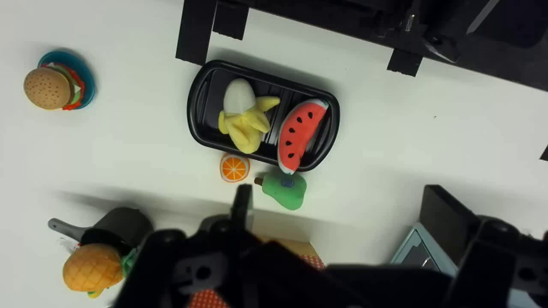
**To get to the tray seen at (274, 82), does the melon need to travel up or down in the frame? Answer in JSON.**
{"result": "up"}

**Is the melon over 0.13 m wide? Answer in JSON.**
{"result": false}

**Picture-wise, is the orange slice up or down from the tray seen at (274, 82)? Answer in JSON.**
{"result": "down"}

**Is the orange slice too wide to fit between the fingers when they open to 0.09 m? Answer in JSON.**
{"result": false}

**To place the pear at the banana, would a person move it down or up in the picture? Answer in JSON.**
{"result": "up"}

